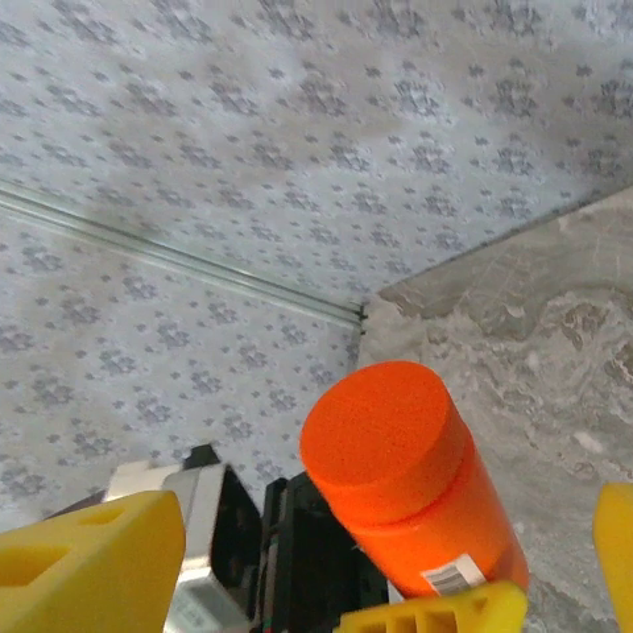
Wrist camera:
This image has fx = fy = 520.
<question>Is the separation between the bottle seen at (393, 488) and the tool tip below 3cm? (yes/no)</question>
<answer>no</answer>
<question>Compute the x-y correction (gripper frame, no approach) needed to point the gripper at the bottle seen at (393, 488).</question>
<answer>right: 0.2cm and down: 3.2cm</answer>
